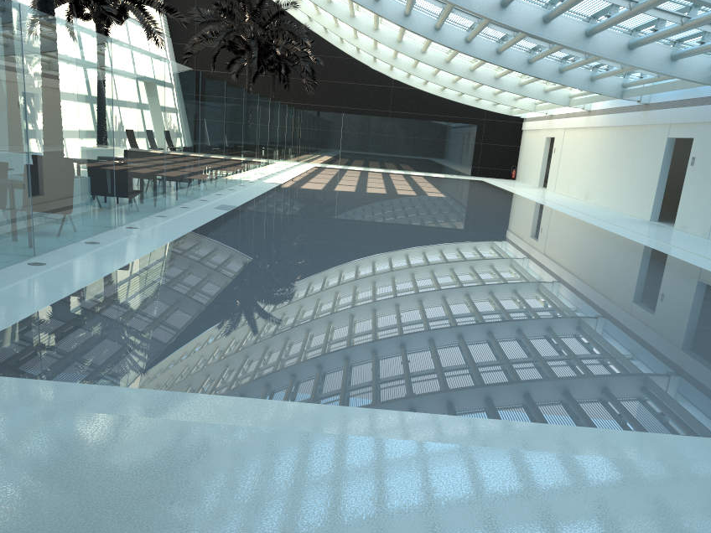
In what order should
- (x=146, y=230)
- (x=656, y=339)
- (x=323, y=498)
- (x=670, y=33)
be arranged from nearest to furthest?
(x=323, y=498) → (x=656, y=339) → (x=146, y=230) → (x=670, y=33)

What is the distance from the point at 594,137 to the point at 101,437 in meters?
26.7

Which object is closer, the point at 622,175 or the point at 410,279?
the point at 410,279

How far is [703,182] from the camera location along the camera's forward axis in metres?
18.4

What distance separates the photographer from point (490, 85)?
28673 millimetres

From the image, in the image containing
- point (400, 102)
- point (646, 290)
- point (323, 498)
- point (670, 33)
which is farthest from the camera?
point (400, 102)

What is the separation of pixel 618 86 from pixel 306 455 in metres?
21.4

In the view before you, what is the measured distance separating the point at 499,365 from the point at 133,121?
328 inches

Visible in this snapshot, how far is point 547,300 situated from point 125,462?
6350mm

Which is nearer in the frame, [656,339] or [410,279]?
[656,339]

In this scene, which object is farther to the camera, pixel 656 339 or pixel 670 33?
pixel 670 33

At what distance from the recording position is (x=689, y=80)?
16.9 metres

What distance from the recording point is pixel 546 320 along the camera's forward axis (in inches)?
305

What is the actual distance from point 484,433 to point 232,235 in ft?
27.1

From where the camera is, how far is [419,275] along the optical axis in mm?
9799

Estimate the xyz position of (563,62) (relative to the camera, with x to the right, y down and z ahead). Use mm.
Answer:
(6073, -5846, 22672)

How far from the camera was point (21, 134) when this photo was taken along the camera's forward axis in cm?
822

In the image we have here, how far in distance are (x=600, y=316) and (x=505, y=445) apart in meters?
4.40

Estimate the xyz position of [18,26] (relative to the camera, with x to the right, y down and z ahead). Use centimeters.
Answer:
(-353, -247, 812)

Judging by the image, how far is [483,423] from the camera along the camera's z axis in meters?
4.59

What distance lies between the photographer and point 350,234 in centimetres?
1336

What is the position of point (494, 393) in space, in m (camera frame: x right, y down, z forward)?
(1.00, 0.91, 5.22)

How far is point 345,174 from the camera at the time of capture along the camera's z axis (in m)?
33.2
